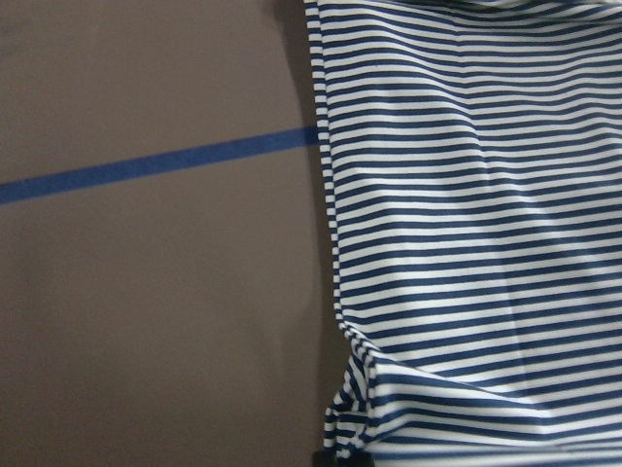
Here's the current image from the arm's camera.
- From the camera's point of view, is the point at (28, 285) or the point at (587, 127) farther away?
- Probably the point at (587, 127).
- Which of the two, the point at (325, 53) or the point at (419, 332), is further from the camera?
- Looks like the point at (325, 53).
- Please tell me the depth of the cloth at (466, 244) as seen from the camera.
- The depth is 21.2 centimetres.
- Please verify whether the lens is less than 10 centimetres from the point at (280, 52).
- no
